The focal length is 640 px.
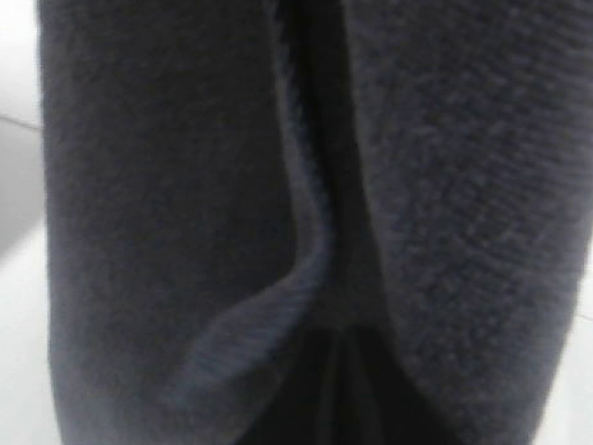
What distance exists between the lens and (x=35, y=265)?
41.9 cm

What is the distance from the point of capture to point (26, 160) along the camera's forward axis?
48.9 cm

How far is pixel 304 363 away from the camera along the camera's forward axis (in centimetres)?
10.1

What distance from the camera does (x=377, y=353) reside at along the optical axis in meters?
0.104

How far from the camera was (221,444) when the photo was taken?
0.131 metres

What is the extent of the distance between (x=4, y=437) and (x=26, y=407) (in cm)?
1.8

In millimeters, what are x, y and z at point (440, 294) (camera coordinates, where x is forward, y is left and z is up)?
(99, -22, -11)

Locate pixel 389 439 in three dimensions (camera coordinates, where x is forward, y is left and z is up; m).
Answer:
(0.080, -0.012, -0.027)

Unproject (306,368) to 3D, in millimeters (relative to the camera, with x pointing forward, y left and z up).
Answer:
(99, -2, -22)

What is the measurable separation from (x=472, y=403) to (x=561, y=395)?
358mm

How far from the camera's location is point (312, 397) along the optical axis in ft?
0.297

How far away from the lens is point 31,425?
350mm

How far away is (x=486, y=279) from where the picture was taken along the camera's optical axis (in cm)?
9.6

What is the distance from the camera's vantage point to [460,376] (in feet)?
0.336

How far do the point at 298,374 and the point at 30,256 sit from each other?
0.368 m

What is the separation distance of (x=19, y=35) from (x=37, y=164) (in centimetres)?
21.2
